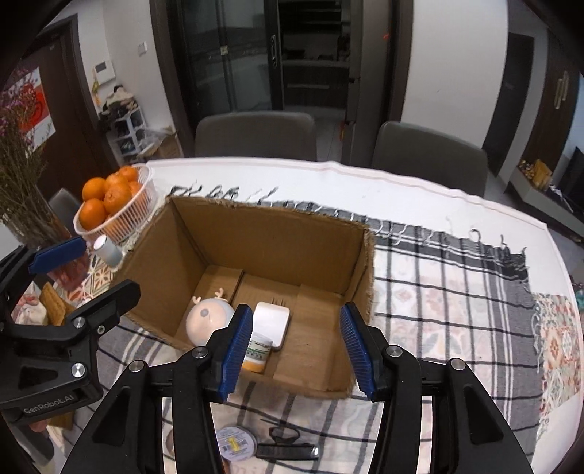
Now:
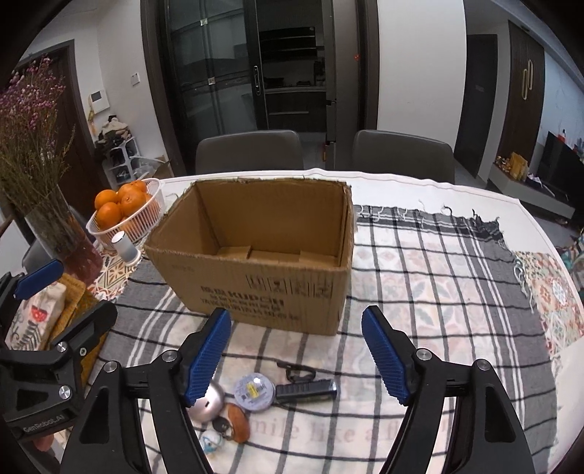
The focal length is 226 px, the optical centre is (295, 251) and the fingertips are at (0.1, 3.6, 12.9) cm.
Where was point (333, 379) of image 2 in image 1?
[317, 443]
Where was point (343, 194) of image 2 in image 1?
[362, 240]
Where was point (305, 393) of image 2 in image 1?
[285, 457]
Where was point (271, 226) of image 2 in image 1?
[266, 256]
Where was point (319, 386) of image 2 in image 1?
[300, 451]
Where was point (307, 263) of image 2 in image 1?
[307, 302]
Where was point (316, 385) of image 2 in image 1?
[297, 450]
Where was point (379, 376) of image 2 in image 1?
[366, 440]
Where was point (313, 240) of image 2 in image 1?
[318, 275]
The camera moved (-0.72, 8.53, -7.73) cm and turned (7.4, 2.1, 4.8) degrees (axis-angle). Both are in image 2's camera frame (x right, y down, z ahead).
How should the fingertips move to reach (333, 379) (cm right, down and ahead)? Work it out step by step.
In image 1: (317, 443)
Lens distortion: too large to triangulate
Depth by eye ~ 24.6 cm
Right of the camera ~ 4.8 cm
Down from the camera ~ 16.1 cm
From the fingertips = (right, down, depth) - fingertips = (4.8, 16.1, 24.6) - (0.1, 3.6, 12.9) = (4.7, 12.5, 11.7) cm
Between the fingers? no
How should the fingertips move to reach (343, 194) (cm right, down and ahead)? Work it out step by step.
In image 1: (362, 240)
Lens distortion: small
With the camera's turn undone = (362, 240) rotated by (-7.4, -2.1, -4.8) degrees = (353, 264)
Shift in y = 264 - 194 = 70 px
Pixels from centre = 264 - 251 = 13 px
Depth = (focal length * move down - pixels from centre * move ahead) / shift = (226 * 8.53 - 13 * (-7.73)) / 70 = (1927.78 - (-100.49)) / 70 = 2028.27 / 70 = 29.0 cm
Right of the camera ~ 6.5 cm
Down from the camera ~ -7.6 cm
From the fingertips = (right, down, depth) - fingertips = (6.5, -7.6, 29.0) - (0.1, 3.6, 12.9) = (6.4, -11.2, 16.1) cm
Between the fingers? no
